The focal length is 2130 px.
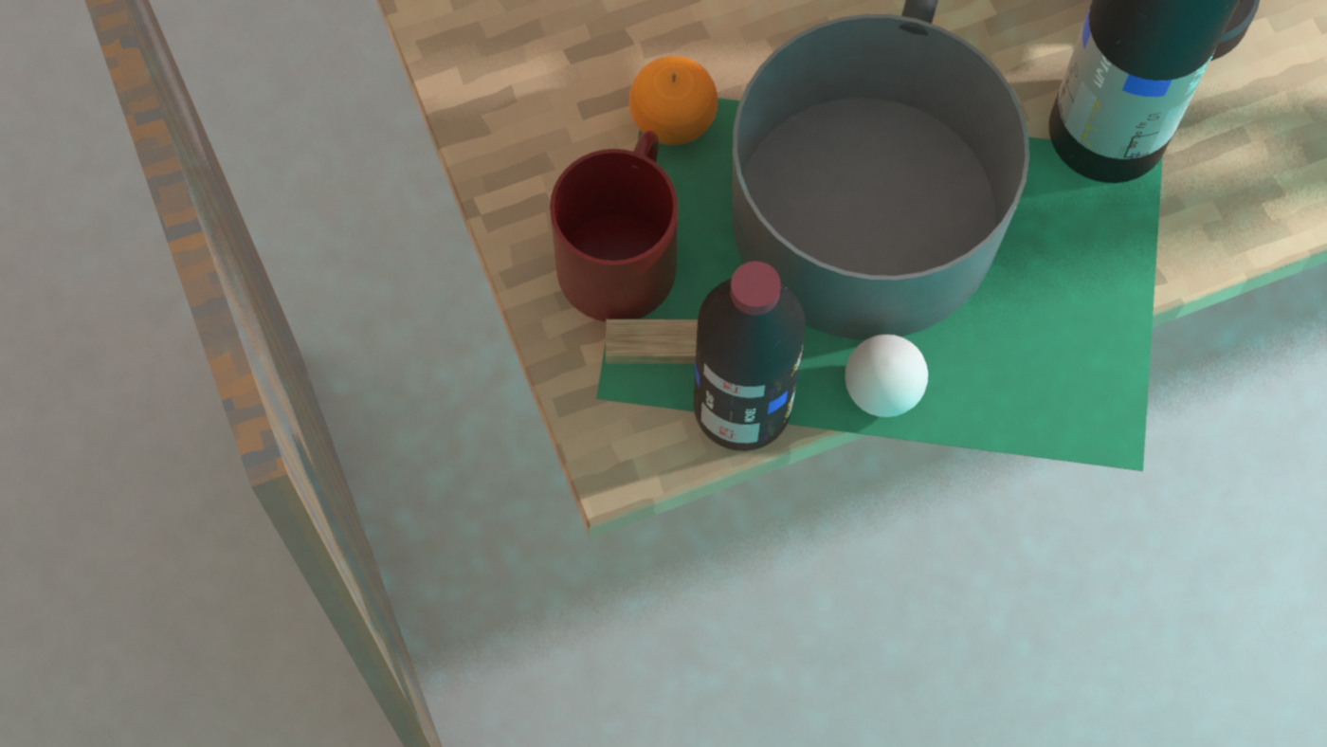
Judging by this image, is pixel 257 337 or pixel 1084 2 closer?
pixel 257 337

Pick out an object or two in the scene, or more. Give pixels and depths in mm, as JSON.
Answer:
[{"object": "bottle", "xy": [747, 358], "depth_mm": 1327}, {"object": "ball", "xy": [886, 375], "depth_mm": 1438}]

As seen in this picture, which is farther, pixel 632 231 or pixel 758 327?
pixel 632 231

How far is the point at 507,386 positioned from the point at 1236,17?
1015 millimetres

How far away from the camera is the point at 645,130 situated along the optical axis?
1530mm

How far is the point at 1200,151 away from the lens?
156.0cm

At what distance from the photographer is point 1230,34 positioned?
1557 millimetres

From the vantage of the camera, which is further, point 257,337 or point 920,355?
point 920,355

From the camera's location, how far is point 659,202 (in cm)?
148.4

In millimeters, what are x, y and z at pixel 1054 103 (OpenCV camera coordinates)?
(285, -197, 1549)

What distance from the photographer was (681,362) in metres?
1.496

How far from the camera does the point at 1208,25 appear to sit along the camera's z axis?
1.342 m

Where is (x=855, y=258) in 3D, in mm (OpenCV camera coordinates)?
(138, -83, 1524)

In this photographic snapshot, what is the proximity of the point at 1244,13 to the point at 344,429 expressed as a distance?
113.2 centimetres

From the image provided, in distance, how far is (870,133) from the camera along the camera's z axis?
1.559 m

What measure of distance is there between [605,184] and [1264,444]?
1.103 m

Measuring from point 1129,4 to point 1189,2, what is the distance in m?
0.039

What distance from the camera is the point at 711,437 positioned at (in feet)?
4.836
